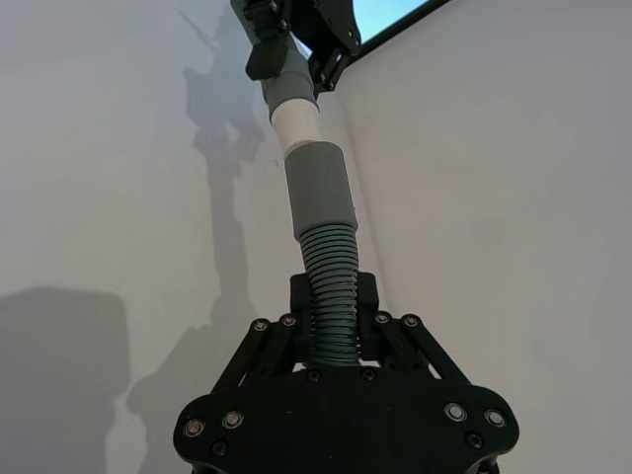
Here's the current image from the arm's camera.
> Camera distance of the surface at (11, 382)? Report lengths in cm.
16.2 cm
> Quick sanity check: the surface at (571, 237) more than 40 cm out from the camera?
yes
> Can you tell if the surface at (434, 220) is more than 100 cm away from the camera?
no
> If I'm looking through this camera, how far away is the surface at (544, 345)? Report lengths in cm.
48.6 cm
> Can you tell if the surface at (568, 406) is more than 20 cm away from the camera?
yes
> How far into the scene is the surface at (466, 353), counting from the camera? Report lengths in cm.
54.2 cm
> In this picture, how far from the camera is the surface at (268, 309)? Report lengths in cm.
34.7 cm
